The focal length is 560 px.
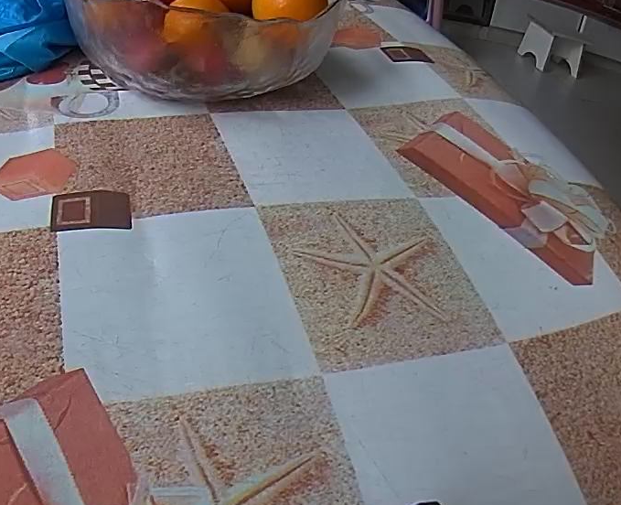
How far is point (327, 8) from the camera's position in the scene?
0.723ft

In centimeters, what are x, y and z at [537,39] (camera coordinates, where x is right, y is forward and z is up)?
(100.2, 214.0, 91.1)

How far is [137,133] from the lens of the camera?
21.0cm

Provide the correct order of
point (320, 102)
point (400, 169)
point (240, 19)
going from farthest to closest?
point (320, 102) > point (400, 169) > point (240, 19)

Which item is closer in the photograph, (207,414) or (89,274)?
(207,414)

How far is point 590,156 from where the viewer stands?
5.380 ft

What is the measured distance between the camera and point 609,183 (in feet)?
5.095

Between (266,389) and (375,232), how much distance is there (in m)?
0.073

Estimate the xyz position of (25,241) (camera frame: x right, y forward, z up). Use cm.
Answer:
(-8.5, 15.4, 0.5)

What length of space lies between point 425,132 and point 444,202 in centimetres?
5.0

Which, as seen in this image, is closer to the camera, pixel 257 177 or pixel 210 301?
pixel 210 301

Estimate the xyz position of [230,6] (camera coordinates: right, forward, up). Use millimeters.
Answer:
(-30, 243, 115)

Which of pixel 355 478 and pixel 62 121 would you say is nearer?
pixel 355 478

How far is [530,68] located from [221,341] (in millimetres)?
2333

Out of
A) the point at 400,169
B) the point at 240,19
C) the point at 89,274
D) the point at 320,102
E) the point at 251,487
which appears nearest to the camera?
the point at 251,487

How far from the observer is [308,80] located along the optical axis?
0.269 metres

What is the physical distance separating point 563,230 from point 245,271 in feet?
0.429

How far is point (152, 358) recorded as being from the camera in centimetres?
13.4

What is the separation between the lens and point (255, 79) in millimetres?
220

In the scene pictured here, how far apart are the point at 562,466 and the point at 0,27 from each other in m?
0.285

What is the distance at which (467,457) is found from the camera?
0.132 m

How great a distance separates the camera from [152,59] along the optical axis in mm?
204

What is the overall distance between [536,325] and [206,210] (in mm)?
112
